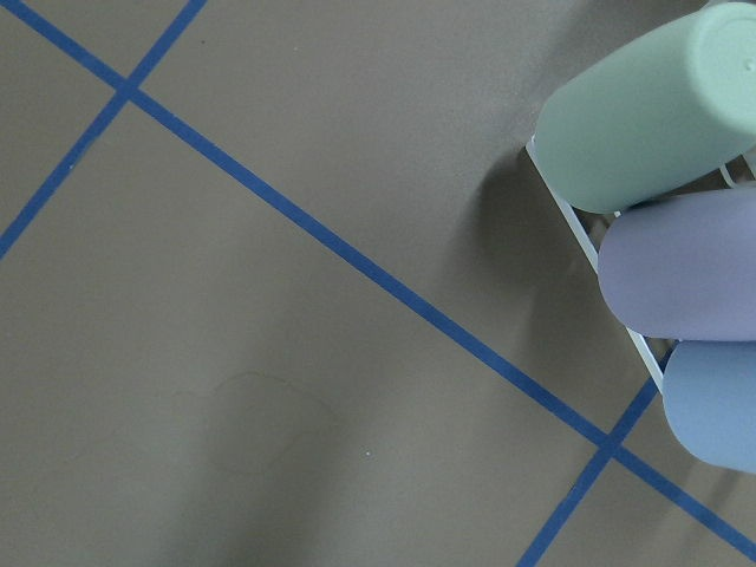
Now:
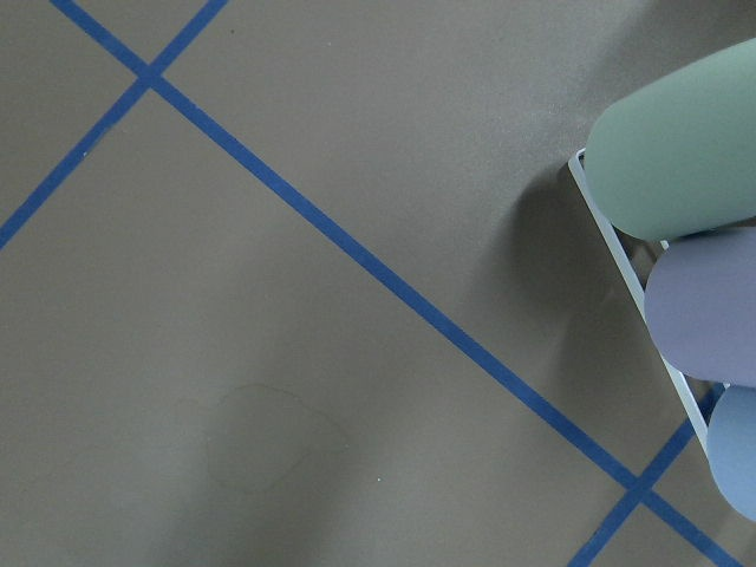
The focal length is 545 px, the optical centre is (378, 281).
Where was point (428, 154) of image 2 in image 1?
[394, 146]
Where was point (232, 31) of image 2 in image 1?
[202, 42]
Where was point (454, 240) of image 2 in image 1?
[424, 226]
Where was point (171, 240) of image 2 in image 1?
[159, 243]
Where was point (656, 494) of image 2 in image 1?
[625, 449]
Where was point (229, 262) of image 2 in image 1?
[215, 260]
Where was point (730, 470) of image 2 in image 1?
[683, 418]
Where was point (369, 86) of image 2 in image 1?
[335, 86]
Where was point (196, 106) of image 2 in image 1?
[174, 116]
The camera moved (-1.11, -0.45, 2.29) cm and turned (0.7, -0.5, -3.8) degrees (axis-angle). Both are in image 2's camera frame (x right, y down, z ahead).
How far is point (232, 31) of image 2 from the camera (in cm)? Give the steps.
Same point in image 1: (202, 42)
Lens distortion: small
Corrected for the turn = (202, 42) rotated by (-0.7, 0.5, 3.8) degrees = (224, 40)
Shift in y = 40 - 31 = 9 px, too small to triangulate
Estimated depth ≈ 34.9 cm
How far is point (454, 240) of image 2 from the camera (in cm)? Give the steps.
Same point in image 1: (424, 226)
Lens distortion: small
Corrected for the turn = (424, 226) rotated by (-0.7, 0.5, 3.8) degrees = (432, 236)
Shift in x = 432 - 454 = -22 px
Pixels from centre = 432 - 378 = 54 px
Depth = (focal length · move right - pixels from centre · move ahead) / shift = (545 · (-1.11) - 54 · 2.29) / (-22) = (-604.95 - 123.66) / (-22) = -728.61 / (-22) = 33.1 cm
